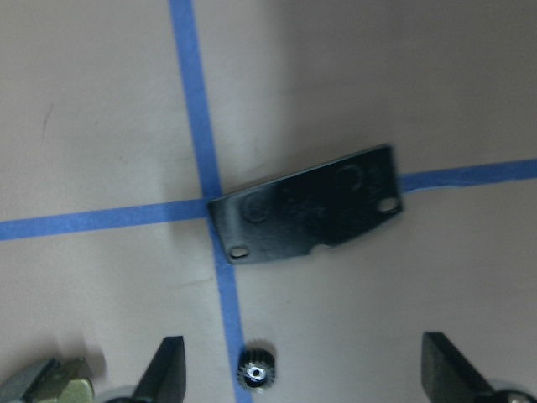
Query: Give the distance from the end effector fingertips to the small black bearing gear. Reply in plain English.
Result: Measured from the fingertips, the small black bearing gear is 0.069 meters away.
